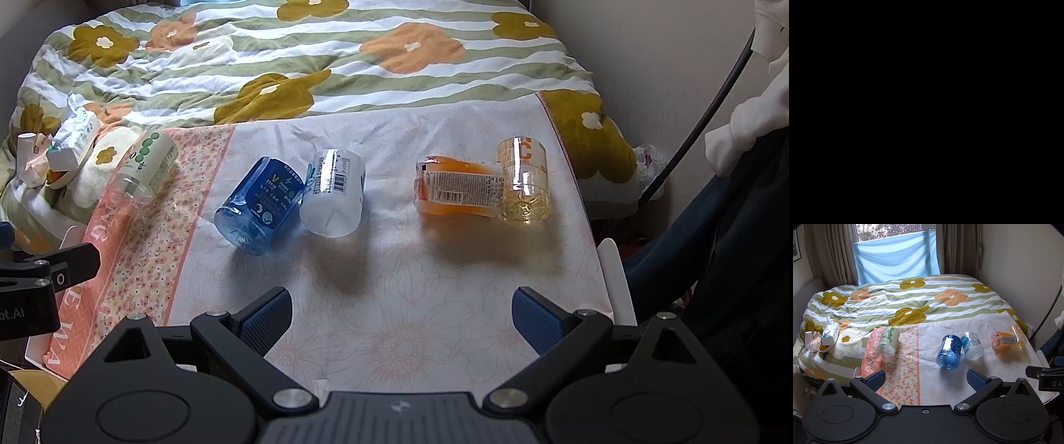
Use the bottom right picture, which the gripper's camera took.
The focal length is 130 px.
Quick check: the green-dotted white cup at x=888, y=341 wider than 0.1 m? no
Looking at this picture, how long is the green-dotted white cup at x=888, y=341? 0.102 m
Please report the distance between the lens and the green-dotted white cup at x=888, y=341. 0.375 m
